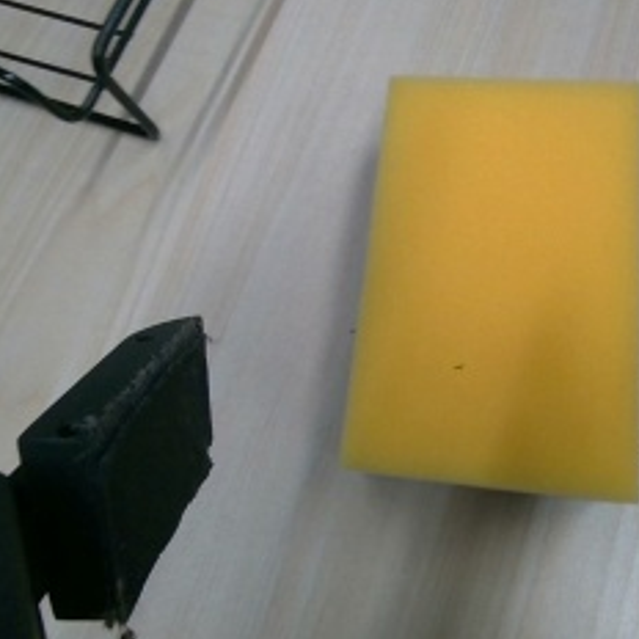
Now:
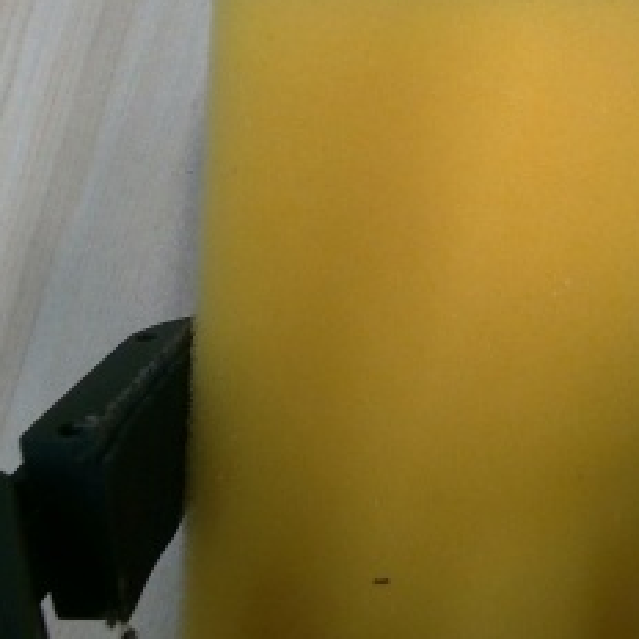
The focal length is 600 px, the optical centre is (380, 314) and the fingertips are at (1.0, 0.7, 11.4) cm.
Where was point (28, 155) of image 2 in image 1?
[257, 175]
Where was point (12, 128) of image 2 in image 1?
[249, 159]
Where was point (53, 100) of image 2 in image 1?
[273, 147]
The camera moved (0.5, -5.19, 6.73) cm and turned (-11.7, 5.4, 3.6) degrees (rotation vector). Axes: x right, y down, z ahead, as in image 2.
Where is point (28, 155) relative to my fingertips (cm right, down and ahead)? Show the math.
In image 1: (257, 175)
Lens distortion: small
With the camera's turn undone = (257, 175) rotated by (11.7, -5.4, -3.6) degrees = (172, 43)
Parallax in x = 172 - 28 = 144 px
Pixels from centre = 172 - 380 = -208 px
Depth = (focal length * move right - pixels from centre * move ahead) / parallax = (600 * 0.5 - (-208) * 6.73) / 144 = (300 - (-1399.84)) / 144 = 1699.84 / 144 = 11.8 cm
Right of the camera = (x - centre x) * depth / focal length = (28 - 380) * 11.8 / 600 = -6.9 cm
Down from the camera = (y - centre y) * depth / focal length = (155 - 314) * 11.8 / 600 = -3.1 cm
From the fingertips = (right, down, depth) - fingertips = (-6.9, -3.1, 11.8) - (1.0, 0.7, 11.4) = (-7.9, -3.8, 0.4) cm
Between the fingers? no
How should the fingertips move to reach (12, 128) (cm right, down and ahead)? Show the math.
In image 1: (249, 159)
Lens distortion: small
With the camera's turn undone = (249, 159) rotated by (11.7, -5.4, -3.6) degrees = (160, 24)
Parallax in x = 160 - 12 = 148 px
Pixels from centre = 160 - 380 = -220 px
Depth = (focal length * move right - pixels from centre * move ahead) / parallax = (600 * 0.5 - (-220) * 6.73) / 148 = (300 - (-1480.6)) / 148 = 1780.6 / 148 = 12.0 cm
Right of the camera = (x - centre x) * depth / focal length = (12 - 380) * 12.0 / 600 = -7.4 cm
Down from the camera = (y - centre y) * depth / focal length = (128 - 314) * 12.0 / 600 = -3.7 cm
From the fingertips = (right, down, depth) - fingertips = (-7.4, -3.7, 12.0) - (1.0, 0.7, 11.4) = (-8.4, -4.4, 0.6) cm
Between the fingers? no
